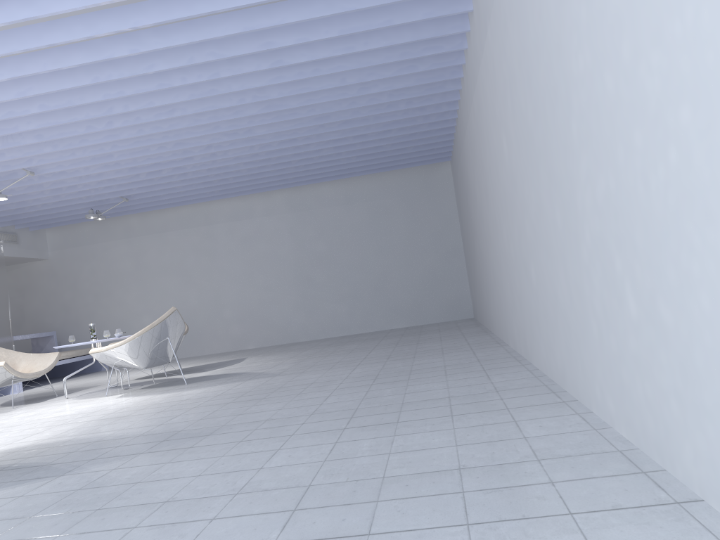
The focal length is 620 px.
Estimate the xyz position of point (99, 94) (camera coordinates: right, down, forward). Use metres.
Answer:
(-2.09, -1.41, 5.01)

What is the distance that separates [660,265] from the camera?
1538mm

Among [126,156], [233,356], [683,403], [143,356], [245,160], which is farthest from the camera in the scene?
[233,356]

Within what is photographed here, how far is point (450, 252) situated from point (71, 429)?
6.86 meters

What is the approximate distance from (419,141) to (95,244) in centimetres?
597

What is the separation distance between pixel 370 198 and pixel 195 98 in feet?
16.7

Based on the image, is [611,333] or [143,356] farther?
[143,356]

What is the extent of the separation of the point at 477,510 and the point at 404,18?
3.65 metres

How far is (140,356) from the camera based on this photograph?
19.3ft

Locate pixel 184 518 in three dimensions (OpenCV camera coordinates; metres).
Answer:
(-0.54, 0.76, 1.92)

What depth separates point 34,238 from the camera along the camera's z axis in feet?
34.2

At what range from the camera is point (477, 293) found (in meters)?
8.19

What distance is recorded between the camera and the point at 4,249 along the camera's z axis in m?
9.65

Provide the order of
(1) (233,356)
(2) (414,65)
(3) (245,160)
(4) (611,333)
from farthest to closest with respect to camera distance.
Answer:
1. (1) (233,356)
2. (3) (245,160)
3. (2) (414,65)
4. (4) (611,333)

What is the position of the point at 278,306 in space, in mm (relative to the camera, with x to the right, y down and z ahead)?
(-1348, 607, 10261)

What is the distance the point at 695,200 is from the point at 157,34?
3876 mm

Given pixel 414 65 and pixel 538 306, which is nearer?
pixel 538 306

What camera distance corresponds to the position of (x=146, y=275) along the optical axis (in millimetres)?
10540

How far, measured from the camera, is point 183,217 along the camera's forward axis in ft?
34.4

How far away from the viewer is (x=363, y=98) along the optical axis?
20.3 ft

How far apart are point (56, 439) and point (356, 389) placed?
1856mm

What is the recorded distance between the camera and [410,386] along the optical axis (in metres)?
3.87

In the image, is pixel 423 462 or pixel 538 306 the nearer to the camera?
pixel 423 462
